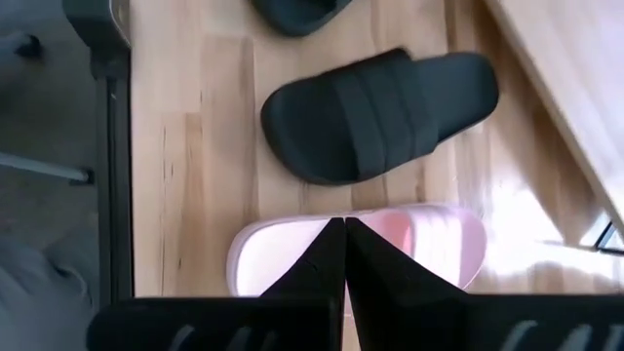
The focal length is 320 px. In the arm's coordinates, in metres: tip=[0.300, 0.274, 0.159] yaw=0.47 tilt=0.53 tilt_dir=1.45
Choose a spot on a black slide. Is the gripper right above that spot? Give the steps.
Black slide: pixel (380, 112)
Going straight down, the gripper lands at: (270, 212)
Offset right in the picture: about 0.081 m
Offset up in the picture: about 0.081 m
Picture right, in the arm's axes = (cos(yaw), sin(yaw)) = (cos(0.47), sin(0.47)) = (0.892, 0.453)
Picture up, in the arm's axes = (-sin(yaw), cos(yaw)) = (-0.453, 0.892)
Move = offset right * picture right + offset up * picture up = 0.081 * (0.892, 0.453) + 0.081 * (-0.453, 0.892) = (0.036, 0.109) m
Target = tip + move = (0.300, 0.274) + (0.036, 0.109) = (0.336, 0.383) m
Length of the move = sqrt(0.036^2 + 0.109^2) = 0.115 m
Lined up (within 0.02 m)? 0.115 >= 0.02, so no
